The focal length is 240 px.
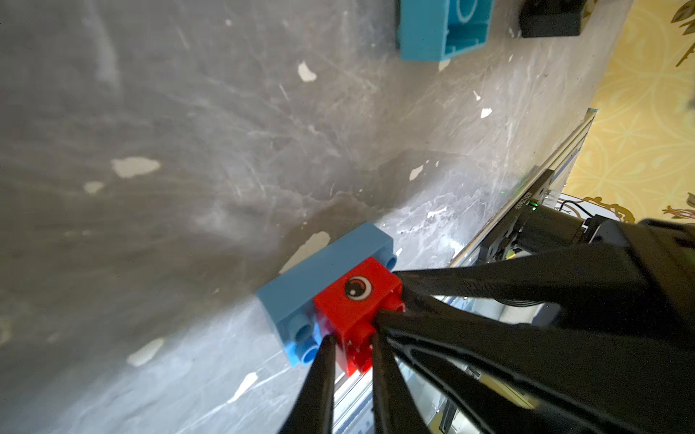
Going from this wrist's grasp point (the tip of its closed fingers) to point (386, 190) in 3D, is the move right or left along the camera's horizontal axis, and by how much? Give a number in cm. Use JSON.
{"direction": "right", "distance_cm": 2.0}

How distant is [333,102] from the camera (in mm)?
90

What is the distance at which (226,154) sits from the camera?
0.073m

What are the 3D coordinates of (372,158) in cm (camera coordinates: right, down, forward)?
(1.1, -2.3, 11.4)

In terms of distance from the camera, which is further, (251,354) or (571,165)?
(571,165)

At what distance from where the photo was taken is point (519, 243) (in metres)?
0.326

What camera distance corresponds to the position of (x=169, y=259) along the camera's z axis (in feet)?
0.242

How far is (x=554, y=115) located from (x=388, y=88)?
305mm

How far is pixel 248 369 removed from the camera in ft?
0.376

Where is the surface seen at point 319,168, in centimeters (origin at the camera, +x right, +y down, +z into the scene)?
(-1.2, -1.6, 9.7)

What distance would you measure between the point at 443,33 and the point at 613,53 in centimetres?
57.0

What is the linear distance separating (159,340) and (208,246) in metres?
0.035

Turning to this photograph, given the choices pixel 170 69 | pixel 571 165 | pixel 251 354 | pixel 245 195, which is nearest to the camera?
pixel 170 69

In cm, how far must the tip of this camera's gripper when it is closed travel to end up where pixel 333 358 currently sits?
1.5

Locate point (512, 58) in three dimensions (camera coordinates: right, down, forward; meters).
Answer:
(0.113, -0.098, 0.167)

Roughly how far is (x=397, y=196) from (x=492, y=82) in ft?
0.331

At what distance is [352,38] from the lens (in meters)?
0.085

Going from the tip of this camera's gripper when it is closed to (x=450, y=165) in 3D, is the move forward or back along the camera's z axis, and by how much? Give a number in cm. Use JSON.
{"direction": "forward", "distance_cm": 7.1}

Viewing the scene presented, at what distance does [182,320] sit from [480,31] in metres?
0.149

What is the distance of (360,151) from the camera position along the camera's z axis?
0.352 feet

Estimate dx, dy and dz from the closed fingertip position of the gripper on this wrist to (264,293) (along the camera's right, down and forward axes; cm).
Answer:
(-3.5, -1.9, 0.4)

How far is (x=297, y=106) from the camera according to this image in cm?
8.1

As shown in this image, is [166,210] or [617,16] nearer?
[166,210]

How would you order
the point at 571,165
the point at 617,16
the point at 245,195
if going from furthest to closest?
the point at 571,165 → the point at 617,16 → the point at 245,195

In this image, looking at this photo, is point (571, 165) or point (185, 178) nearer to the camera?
point (185, 178)

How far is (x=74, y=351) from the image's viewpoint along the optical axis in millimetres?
67

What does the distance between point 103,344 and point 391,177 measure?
12.3 centimetres
